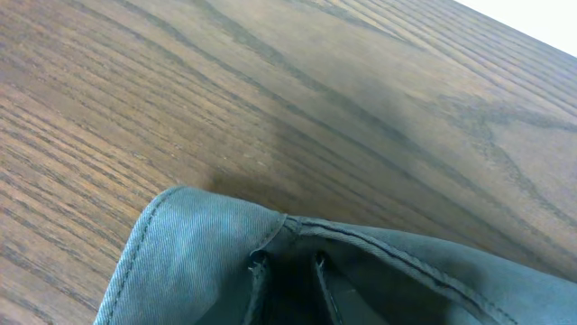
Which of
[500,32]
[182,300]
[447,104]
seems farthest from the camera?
[500,32]

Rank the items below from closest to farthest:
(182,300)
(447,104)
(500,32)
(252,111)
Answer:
(182,300) < (252,111) < (447,104) < (500,32)

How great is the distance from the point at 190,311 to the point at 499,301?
0.427ft

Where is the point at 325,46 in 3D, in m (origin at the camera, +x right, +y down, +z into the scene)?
(0.021, -0.069, 0.173)

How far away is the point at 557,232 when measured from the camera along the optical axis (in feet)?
0.47

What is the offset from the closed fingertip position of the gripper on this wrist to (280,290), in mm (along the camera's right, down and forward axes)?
(-3, 16, 19)

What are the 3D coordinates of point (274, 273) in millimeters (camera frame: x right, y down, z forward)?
(-6, 43, 115)

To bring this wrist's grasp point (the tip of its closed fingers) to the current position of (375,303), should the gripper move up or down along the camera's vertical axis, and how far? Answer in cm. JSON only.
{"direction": "down", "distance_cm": 2.4}

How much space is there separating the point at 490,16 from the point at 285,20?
15.3cm

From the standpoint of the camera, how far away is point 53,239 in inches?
4.32

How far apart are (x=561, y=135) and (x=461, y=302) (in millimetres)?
124

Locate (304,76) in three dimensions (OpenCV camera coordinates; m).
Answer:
(0.007, -0.048, 0.161)

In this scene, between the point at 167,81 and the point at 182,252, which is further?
the point at 167,81

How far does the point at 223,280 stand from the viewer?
112 mm

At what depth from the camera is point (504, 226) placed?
14.1 centimetres

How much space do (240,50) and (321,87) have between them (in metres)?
0.05

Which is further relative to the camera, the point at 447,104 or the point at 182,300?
the point at 447,104

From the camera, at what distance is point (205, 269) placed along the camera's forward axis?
112mm

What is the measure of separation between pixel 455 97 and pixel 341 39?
76mm

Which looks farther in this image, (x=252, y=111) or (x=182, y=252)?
(x=252, y=111)

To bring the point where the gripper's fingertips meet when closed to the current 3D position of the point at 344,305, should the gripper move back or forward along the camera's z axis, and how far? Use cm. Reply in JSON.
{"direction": "back", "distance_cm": 3.3}

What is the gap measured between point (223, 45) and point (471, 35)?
6.57 inches

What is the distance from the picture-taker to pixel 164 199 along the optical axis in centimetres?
11.9

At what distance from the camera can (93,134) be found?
0.13 meters

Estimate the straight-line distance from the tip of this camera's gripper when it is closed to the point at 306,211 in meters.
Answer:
0.04

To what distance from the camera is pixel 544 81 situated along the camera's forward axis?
18.9 centimetres

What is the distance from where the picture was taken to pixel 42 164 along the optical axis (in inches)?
4.75
